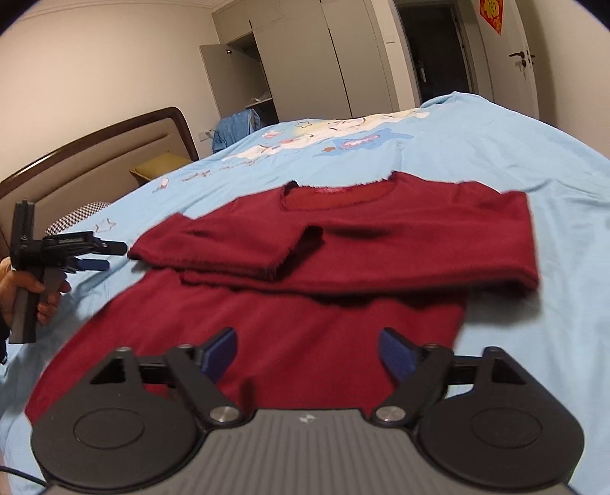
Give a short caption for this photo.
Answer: Folding a red top on a bed
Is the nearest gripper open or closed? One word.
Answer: Open
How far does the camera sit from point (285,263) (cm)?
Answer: 26.3 centimeters.
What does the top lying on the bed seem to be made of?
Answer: Soft knit fabric
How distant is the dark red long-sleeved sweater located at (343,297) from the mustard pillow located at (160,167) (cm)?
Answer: 204.1 centimeters.
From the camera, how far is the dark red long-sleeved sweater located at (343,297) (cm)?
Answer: 22.3 centimeters.
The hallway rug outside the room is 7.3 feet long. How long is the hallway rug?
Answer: The hallway rug is 7.3 feet long.
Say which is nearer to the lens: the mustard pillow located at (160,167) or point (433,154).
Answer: Point (433,154).
